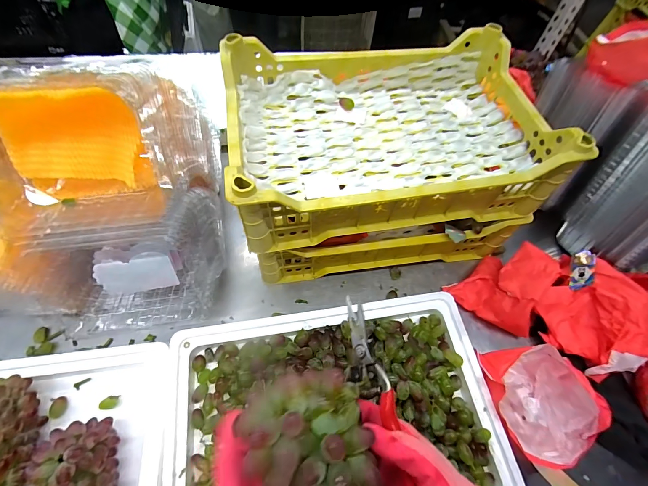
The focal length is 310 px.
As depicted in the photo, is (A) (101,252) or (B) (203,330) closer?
(A) (101,252)

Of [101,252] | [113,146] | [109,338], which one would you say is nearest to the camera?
[113,146]

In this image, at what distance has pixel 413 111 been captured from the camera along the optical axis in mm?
540

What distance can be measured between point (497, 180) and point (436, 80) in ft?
0.965

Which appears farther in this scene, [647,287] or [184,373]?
[647,287]

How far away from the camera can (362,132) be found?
505mm

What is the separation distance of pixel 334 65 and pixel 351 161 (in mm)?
168

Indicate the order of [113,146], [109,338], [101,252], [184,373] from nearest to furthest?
1. [113,146]
2. [101,252]
3. [184,373]
4. [109,338]

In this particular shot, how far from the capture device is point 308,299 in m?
0.553

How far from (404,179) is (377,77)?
21.7 cm

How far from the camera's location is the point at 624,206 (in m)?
0.512

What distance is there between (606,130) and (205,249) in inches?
26.59

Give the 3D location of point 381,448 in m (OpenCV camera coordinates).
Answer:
(0.045, 0.159, 0.242)

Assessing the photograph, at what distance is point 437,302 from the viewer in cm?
52.0

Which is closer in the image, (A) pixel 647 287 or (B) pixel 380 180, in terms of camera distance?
(B) pixel 380 180

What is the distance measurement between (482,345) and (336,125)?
0.444 meters

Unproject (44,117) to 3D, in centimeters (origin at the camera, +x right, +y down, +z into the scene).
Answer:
(-26.8, -12.1, 30.1)

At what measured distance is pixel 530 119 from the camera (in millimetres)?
476

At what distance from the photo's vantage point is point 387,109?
54.1 cm

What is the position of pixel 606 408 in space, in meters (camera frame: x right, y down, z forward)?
(0.374, 0.219, 0.416)

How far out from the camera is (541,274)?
1.648ft

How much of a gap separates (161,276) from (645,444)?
2.315ft

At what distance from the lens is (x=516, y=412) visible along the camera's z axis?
1.491ft
